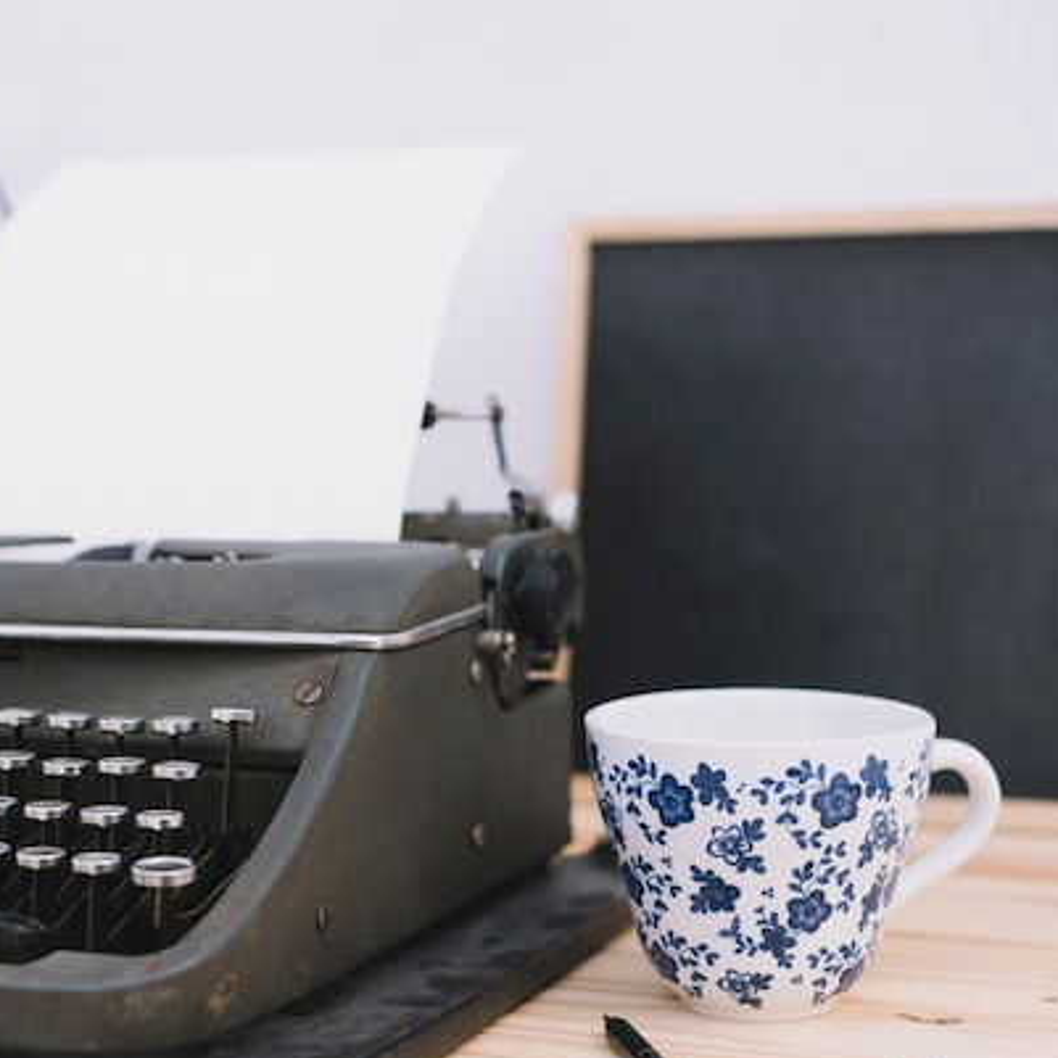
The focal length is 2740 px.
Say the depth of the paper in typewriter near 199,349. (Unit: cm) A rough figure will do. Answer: 107 cm
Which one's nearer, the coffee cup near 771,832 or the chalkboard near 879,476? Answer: The coffee cup
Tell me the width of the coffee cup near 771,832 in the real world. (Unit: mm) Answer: 119 mm
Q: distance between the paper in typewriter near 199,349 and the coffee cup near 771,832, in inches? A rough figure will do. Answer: 14 in
